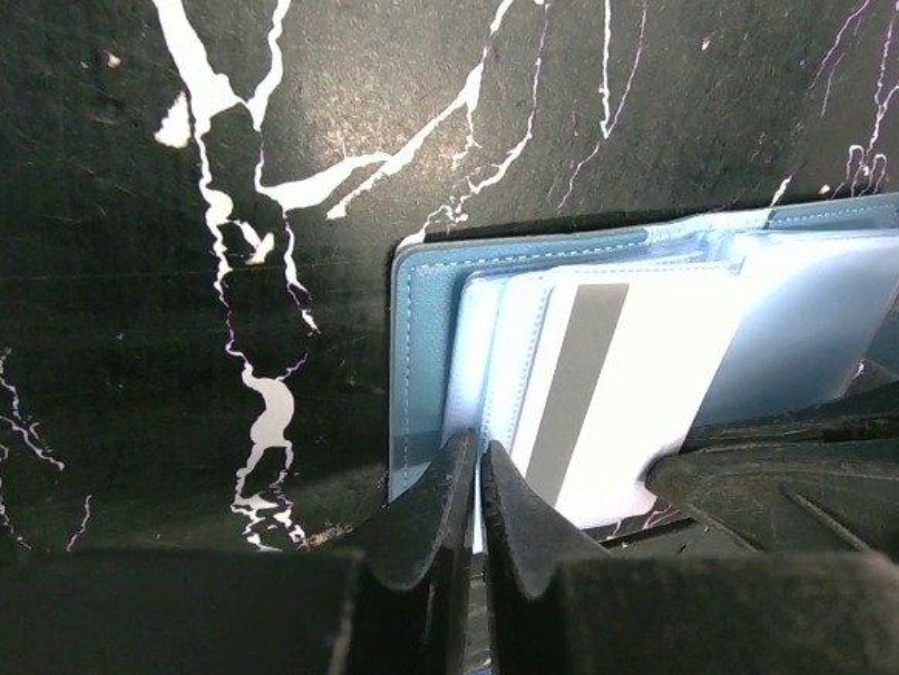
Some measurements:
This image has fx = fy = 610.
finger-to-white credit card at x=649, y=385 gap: 4.8 centimetres
